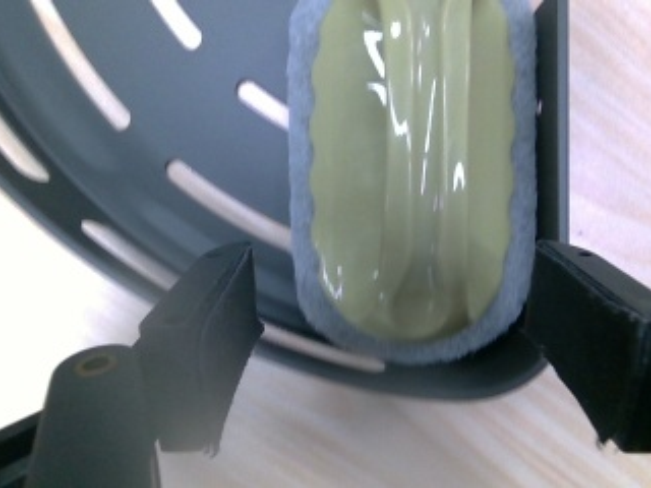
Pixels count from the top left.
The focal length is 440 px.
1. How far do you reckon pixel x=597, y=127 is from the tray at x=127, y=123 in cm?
~17.5 centimetres.
